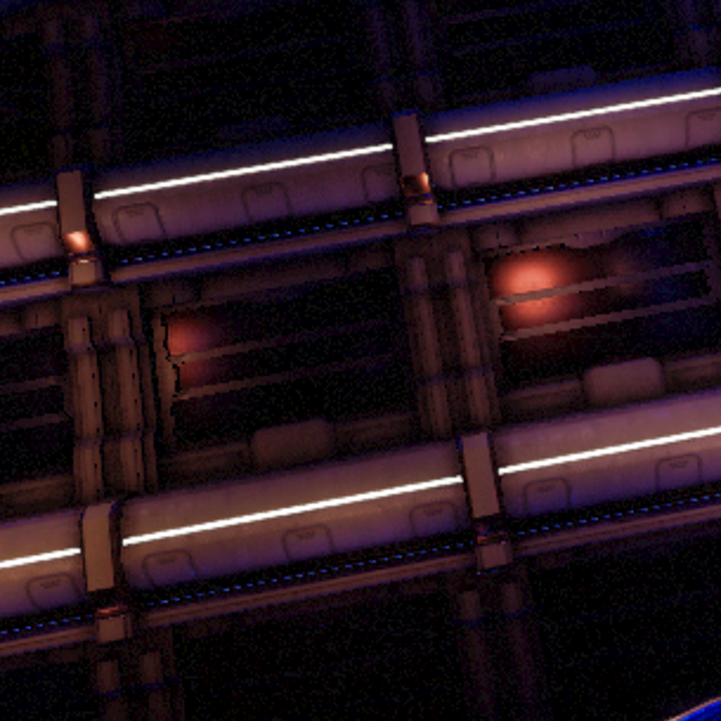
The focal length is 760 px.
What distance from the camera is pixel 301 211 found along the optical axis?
11.0m

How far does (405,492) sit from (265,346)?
10.5ft

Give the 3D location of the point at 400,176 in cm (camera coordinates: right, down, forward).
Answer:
(58, -265, 1048)

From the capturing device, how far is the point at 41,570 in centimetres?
1133

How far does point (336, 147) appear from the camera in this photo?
1069cm

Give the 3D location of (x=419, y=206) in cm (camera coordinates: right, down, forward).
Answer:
(86, -223, 1061)

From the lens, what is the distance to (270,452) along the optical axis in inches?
466

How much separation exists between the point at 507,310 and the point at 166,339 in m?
5.25

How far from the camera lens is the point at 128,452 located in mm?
11866

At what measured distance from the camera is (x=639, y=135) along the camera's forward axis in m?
10.1

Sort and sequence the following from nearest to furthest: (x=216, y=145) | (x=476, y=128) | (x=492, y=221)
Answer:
1. (x=476, y=128)
2. (x=492, y=221)
3. (x=216, y=145)

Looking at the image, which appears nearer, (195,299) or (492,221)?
(492,221)

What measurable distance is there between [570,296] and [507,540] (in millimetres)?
3675

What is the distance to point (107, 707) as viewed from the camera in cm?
1217

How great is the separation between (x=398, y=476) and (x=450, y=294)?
2699mm

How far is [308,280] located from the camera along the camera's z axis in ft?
39.2

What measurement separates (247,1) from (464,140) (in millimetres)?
4622

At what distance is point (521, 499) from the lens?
34.5 ft

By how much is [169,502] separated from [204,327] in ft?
8.54

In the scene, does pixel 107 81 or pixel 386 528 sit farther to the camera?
pixel 107 81

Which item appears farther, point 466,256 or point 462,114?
point 466,256

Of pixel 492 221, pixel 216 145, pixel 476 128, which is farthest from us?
pixel 216 145

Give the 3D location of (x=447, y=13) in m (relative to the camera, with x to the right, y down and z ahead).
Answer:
(1.42, -5.77, 11.65)
